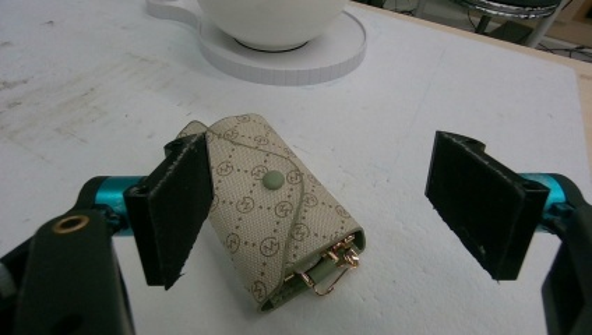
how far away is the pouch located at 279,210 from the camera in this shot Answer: Approx. 5.2 in.
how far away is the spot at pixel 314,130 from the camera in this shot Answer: Approx. 8.7 in.
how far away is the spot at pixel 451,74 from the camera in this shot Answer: Approx. 11.4 in.
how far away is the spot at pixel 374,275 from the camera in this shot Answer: Approx. 5.8 in.
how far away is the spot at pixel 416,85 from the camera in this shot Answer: Approx. 10.7 in.
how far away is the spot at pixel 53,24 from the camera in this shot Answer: Approx. 12.3 in.
